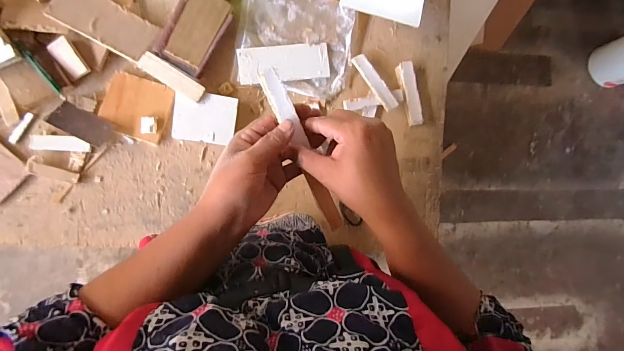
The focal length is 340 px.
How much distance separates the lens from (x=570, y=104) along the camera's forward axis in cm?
149.0

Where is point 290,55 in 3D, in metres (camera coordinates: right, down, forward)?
(-0.031, -0.171, 0.486)

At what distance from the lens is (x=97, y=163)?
0.445 m

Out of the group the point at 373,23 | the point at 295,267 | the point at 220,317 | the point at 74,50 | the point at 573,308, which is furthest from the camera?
the point at 573,308

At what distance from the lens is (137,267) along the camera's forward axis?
12.41 inches

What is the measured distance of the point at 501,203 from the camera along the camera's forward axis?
4.622 feet

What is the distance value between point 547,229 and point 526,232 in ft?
0.305

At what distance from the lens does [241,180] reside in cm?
31.2

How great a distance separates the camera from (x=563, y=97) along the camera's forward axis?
1492 mm

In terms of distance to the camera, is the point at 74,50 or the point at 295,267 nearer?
the point at 295,267

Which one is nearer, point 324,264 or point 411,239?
point 411,239

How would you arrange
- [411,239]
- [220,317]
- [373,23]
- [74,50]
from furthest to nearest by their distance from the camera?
[373,23]
[74,50]
[411,239]
[220,317]

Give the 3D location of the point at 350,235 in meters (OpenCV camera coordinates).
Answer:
(0.056, 0.086, 0.496)

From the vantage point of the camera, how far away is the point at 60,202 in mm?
435

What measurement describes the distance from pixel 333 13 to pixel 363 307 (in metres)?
0.408

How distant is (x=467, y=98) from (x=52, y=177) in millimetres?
1404

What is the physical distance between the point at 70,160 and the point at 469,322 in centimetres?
50.2

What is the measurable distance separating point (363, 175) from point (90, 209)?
0.361 metres

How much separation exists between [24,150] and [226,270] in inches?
12.13

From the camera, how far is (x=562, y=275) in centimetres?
141.0

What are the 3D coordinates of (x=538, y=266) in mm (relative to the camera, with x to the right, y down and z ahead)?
(928, 373, 1408)

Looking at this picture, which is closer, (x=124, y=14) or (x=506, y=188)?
(x=124, y=14)

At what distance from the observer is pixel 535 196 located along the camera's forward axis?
1.422 m
